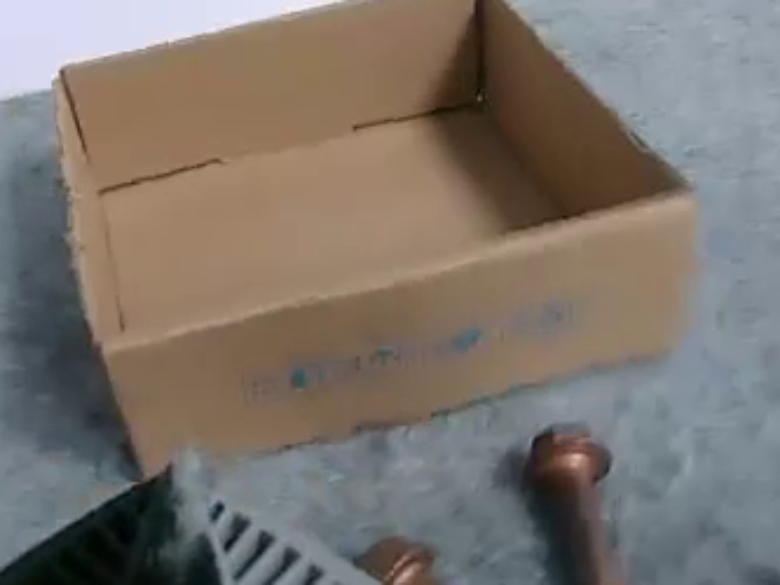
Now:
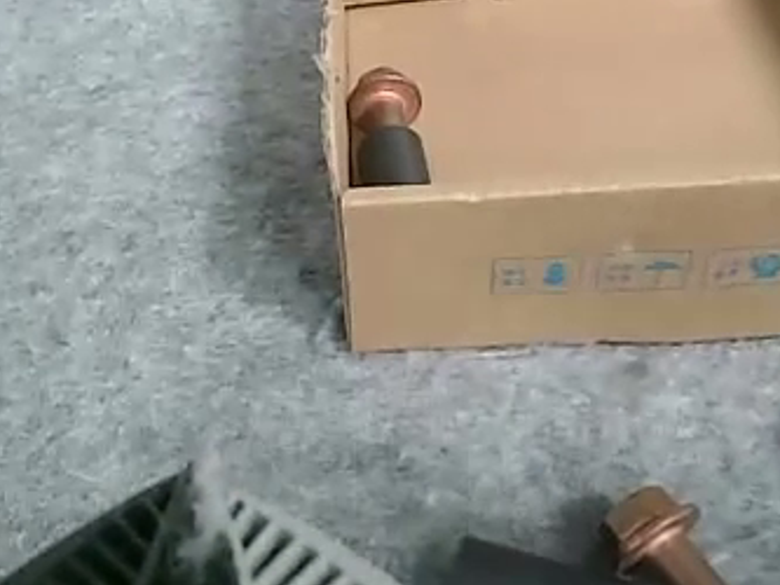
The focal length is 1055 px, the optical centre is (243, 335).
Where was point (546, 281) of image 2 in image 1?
[292, 385]
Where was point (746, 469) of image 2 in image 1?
[473, 508]
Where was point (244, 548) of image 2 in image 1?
on the gripper
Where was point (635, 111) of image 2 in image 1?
[353, 234]
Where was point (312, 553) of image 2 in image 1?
on the gripper
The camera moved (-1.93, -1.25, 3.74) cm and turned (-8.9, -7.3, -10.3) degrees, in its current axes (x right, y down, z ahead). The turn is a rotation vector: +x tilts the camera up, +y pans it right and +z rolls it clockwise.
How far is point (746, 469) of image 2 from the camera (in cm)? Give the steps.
Match in image 1: (473, 508)
Lens distortion: small
Corrected for the turn = (473, 508) rotated by (8.9, 7.3, 10.3) degrees = (592, 397)
Parallax in x = 592 - 746 = -154 px
Pixels from centre = 592 - 243 = 349 px
Depth = (focal length * move right - pixels from centre * move ahead) / parallax = (1055 * (-1.93) - 349 * 3.74) / (-154) = (-2036.15 - 1305.26) / (-154) = -3341.41 / (-154) = 21.7 cm
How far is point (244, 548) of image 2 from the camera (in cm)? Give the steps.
Match in image 1: it moves with the camera, so can't triangulate
Depth by eye ~ 11.5 cm
